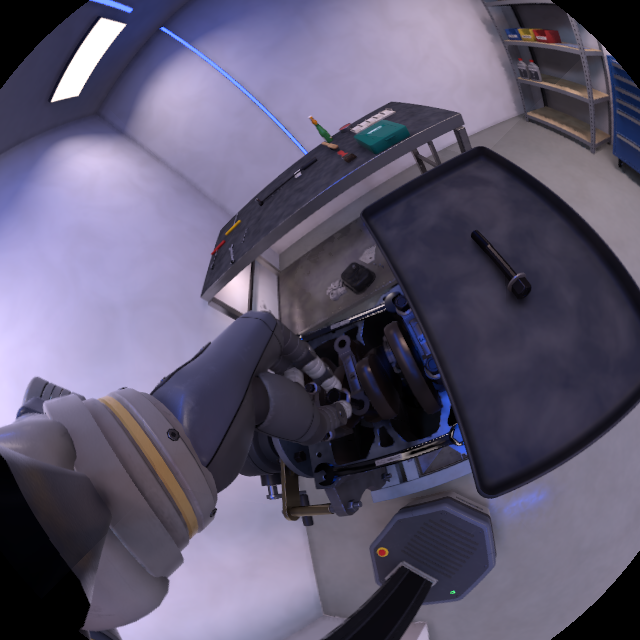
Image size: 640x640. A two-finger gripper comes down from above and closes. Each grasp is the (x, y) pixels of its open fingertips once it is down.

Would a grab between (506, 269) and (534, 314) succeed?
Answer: Yes

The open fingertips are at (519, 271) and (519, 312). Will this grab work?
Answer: No

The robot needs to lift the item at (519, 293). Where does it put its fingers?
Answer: [[507, 273], [532, 309]]

